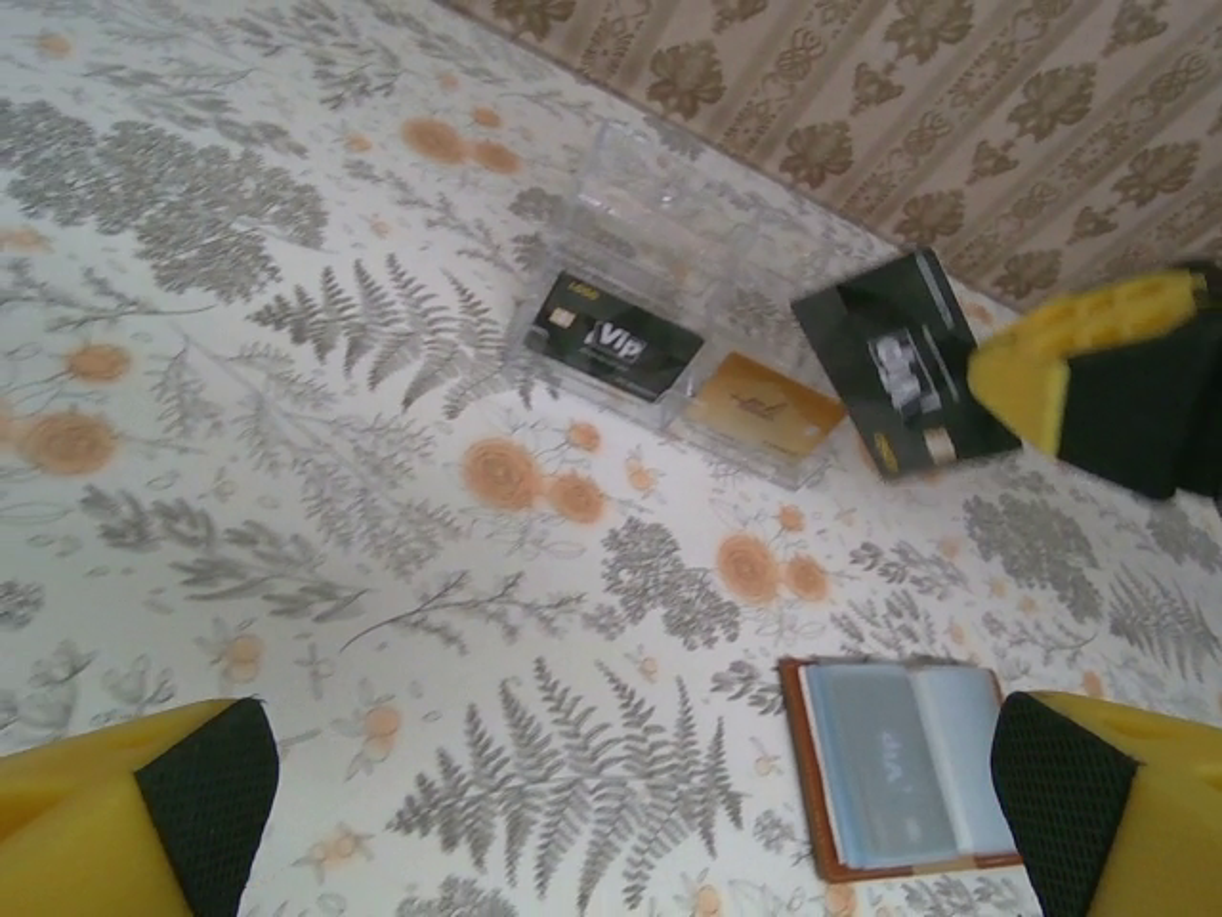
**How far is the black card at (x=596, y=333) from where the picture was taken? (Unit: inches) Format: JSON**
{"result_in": 16.0}

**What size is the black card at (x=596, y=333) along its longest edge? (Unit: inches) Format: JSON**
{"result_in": 3.4}

